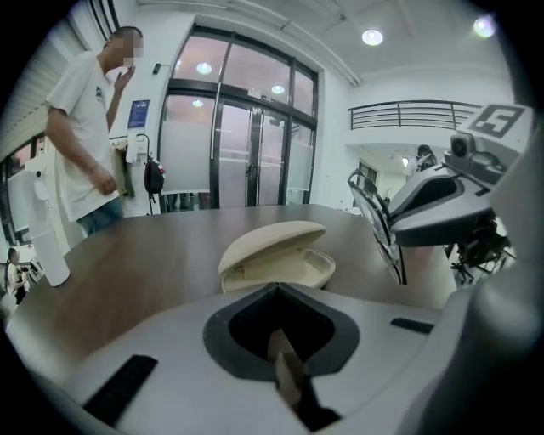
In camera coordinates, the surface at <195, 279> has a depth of 17 centimeters.
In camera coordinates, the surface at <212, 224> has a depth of 39 centimeters.
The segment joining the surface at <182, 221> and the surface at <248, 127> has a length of 250 centimeters.
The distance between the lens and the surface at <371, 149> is 339 centimeters.
